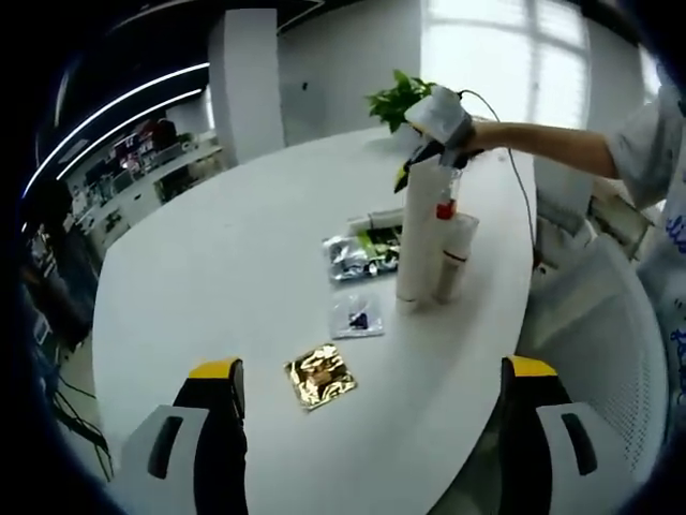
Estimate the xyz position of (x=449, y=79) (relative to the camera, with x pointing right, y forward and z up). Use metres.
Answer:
(0.808, 1.536, 1.779)

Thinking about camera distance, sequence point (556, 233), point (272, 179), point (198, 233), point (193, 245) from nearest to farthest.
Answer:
point (193, 245)
point (198, 233)
point (272, 179)
point (556, 233)

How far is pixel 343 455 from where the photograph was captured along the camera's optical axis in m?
0.155

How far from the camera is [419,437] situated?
0.167 metres

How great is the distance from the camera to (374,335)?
0.258 m

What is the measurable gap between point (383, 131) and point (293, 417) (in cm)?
158.5

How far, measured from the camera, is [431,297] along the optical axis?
0.293 metres

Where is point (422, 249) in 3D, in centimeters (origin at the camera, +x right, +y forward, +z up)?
(5.4, 20.8, 1.4)

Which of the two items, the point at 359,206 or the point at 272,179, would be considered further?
the point at 272,179

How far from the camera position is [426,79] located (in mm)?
1653

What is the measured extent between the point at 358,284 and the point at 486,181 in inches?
23.84

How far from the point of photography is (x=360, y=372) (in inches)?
8.80

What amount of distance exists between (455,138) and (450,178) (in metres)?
0.101

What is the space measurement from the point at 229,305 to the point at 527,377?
1.140 feet

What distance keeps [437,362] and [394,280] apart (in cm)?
13.3

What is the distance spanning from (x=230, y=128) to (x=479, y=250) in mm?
2649

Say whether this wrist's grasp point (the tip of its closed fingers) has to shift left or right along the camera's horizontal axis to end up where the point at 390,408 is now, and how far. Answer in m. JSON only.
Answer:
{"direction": "right", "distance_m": 0.027}

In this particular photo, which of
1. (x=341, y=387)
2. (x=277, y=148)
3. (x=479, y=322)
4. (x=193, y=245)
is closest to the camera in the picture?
(x=341, y=387)

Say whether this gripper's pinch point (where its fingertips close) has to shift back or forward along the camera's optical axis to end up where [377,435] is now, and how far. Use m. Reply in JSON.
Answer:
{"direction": "forward", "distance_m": 0.047}

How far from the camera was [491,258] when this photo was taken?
0.355 meters

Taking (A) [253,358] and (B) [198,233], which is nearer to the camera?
(A) [253,358]

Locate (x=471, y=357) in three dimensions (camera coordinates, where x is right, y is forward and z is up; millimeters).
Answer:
(122, 228, -107)

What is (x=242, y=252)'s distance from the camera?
380 millimetres

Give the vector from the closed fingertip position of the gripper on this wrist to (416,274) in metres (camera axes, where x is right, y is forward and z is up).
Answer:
(0.054, 0.103, 0.041)

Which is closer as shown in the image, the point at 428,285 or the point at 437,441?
the point at 437,441

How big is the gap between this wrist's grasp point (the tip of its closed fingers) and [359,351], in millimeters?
128

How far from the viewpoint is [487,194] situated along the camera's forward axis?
56.1cm
